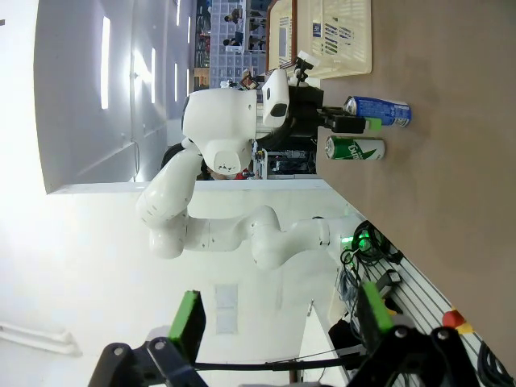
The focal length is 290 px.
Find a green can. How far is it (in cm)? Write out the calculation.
Position in the image: (355, 147)
Endpoints: (354, 160), (356, 138)
Size in the image = √((356 − 354)² + (160 − 138)²) = 22 px
Actual size ≈ 4.6 cm
Distance from the camera = focal length × actual size ÷ size in the image = 290 × 4.6 ÷ 22 = 60.6 cm
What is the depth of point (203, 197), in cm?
181.2
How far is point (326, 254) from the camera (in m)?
2.107
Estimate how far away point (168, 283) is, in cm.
200.6
